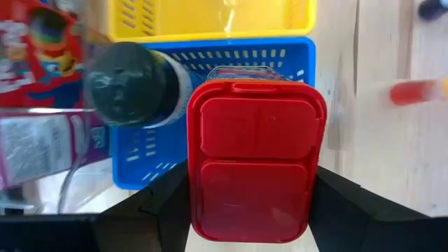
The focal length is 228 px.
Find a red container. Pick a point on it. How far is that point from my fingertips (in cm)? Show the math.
Where the fingertips would meet: at (247, 167), depth: about 11.0 cm
Red container: at (255, 158), depth: about 8.0 cm
Forward = object depth - fingertip depth = 8.0 - 11.0 = -3.0 cm
Right of the fingertips: about 0.0 cm
Down from the fingertips: about -0.9 cm
Distance = sqrt(forward^2 + right^2 + down^2) = sqrt((-3.0)^2 + 0.0^2 + (-0.9)^2) = 3.1 cm
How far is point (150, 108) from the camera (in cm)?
11.3
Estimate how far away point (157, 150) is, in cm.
21.9
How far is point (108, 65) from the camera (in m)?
0.113
